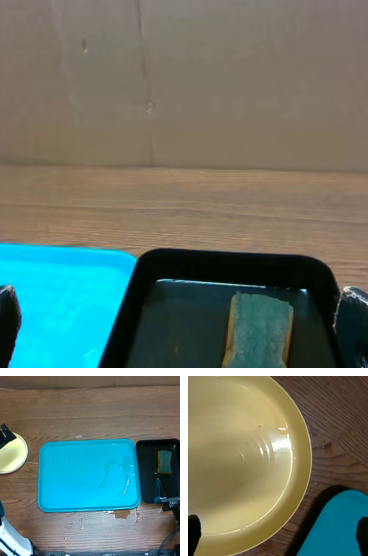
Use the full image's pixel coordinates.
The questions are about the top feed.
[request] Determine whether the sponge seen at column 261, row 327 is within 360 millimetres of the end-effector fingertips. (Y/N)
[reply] Y
